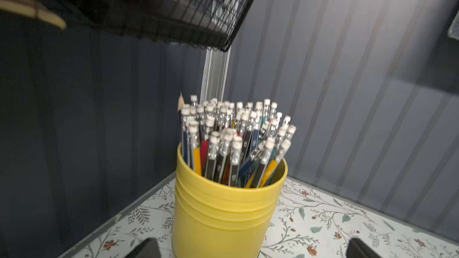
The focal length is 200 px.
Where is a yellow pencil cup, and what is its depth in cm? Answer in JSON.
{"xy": [221, 215], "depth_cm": 16.6}
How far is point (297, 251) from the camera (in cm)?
31.2
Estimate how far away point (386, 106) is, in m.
0.428
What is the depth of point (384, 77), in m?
0.414
